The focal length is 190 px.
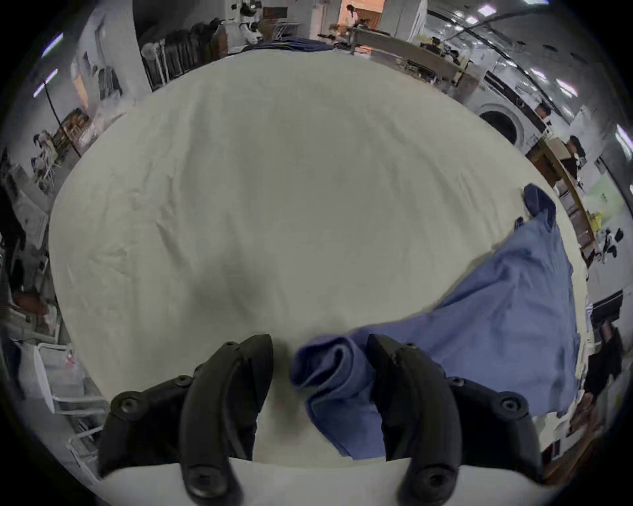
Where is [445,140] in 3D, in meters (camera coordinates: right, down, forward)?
(0.201, -0.178, 0.213)

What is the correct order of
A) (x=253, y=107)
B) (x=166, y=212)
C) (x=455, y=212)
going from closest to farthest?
(x=166, y=212) < (x=455, y=212) < (x=253, y=107)

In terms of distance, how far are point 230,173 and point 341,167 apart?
98 millimetres

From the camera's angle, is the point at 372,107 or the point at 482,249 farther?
the point at 372,107

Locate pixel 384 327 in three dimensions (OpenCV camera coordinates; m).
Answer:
(0.048, 0.052, 0.121)

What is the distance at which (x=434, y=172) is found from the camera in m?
0.17

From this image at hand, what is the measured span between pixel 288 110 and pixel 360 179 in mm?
138

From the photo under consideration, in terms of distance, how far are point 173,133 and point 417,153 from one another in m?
0.31

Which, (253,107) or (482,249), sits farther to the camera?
(253,107)

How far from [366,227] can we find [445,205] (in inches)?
3.81

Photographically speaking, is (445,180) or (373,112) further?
(373,112)

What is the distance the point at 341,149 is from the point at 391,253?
0.363 ft

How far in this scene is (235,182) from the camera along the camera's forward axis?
0.467 feet

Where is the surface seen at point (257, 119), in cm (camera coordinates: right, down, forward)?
(-6.8, -15.6, 17.6)

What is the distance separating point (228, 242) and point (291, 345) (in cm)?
8.5

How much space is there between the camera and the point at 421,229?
0.14 meters

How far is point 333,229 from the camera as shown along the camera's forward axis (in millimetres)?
137

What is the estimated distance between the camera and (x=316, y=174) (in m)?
0.15

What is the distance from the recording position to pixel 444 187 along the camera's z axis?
0.17 m

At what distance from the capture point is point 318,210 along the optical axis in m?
0.14

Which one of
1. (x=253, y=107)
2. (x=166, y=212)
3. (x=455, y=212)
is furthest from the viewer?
(x=253, y=107)

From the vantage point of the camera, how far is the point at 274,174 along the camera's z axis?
0.15 m

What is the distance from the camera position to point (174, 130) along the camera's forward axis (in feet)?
0.54
